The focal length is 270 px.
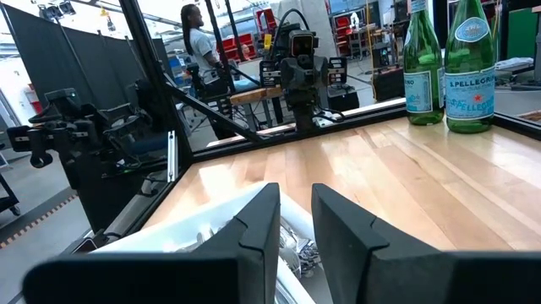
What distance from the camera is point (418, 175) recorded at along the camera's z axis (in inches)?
17.67

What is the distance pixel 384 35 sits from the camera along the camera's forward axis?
4.470 metres

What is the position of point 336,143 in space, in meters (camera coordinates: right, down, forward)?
(0.159, -0.021, 0.673)

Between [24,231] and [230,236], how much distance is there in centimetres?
399.0

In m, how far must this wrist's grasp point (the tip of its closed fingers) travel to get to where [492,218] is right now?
0.335

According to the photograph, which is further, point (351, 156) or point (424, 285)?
point (351, 156)

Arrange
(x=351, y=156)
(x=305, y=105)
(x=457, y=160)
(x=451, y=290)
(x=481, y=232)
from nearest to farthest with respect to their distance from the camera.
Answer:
(x=451, y=290), (x=481, y=232), (x=457, y=160), (x=351, y=156), (x=305, y=105)

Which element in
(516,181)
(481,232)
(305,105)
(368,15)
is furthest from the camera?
(368,15)

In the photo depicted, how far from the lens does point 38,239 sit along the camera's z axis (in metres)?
2.637

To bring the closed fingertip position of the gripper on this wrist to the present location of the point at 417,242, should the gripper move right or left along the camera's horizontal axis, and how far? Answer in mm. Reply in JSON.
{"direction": "right", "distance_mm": 22}

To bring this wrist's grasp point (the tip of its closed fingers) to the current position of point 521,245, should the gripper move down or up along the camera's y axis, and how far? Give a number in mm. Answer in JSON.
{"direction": "down", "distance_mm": 77}

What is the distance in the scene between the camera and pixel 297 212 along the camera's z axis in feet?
1.142

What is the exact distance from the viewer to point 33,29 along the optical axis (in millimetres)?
1899

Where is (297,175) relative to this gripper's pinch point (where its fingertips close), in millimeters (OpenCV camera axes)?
(43, 29, 458)

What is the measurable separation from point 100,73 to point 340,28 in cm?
374.9

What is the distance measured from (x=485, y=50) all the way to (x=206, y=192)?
0.608 meters

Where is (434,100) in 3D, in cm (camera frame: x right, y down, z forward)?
(36.9, -11.6, 61.5)

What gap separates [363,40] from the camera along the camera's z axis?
15.173ft

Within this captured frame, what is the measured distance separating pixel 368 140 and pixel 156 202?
1.665ft

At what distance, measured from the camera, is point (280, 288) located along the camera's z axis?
0.273 m

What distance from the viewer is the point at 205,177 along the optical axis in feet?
2.246

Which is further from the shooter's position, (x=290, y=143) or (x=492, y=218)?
(x=290, y=143)

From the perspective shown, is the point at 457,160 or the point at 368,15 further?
the point at 368,15

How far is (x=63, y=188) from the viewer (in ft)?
12.375

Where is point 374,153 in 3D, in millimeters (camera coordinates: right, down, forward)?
(216, 2, 570)

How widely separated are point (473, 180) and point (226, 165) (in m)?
0.536

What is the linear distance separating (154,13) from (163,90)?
396.0cm
